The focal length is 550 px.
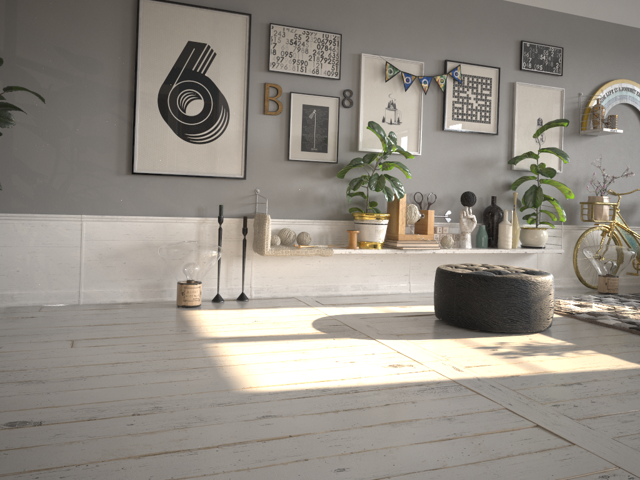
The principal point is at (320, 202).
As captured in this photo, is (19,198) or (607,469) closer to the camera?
(607,469)

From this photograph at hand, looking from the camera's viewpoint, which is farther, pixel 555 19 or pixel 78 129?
pixel 555 19

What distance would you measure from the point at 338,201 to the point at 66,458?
311 centimetres

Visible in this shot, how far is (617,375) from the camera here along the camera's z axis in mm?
2475

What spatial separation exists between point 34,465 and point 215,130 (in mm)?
2843

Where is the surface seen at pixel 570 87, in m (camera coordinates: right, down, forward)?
(2.41, -1.10, 5.32)

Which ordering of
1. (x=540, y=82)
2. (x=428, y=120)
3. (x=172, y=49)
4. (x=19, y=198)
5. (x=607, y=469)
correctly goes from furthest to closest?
(x=540, y=82), (x=428, y=120), (x=172, y=49), (x=19, y=198), (x=607, y=469)

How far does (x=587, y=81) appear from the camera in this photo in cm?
540

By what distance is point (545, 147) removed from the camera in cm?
518

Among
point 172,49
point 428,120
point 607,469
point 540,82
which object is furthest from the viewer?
point 540,82

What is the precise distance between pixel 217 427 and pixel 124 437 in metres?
0.28

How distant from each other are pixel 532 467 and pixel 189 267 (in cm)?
252

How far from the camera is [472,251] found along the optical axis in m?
4.54

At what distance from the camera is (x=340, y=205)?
4438 mm

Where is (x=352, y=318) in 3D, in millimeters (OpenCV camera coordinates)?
(205, 740, 3519)

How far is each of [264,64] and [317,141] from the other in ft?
2.32

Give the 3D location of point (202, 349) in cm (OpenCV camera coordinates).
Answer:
(-57, 71, 268)

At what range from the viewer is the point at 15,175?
359 cm

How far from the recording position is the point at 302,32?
428cm

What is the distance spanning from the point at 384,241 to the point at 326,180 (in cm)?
66

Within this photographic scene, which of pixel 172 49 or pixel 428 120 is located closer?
pixel 172 49

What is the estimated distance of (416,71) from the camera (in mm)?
4658

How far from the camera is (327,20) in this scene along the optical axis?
438 centimetres
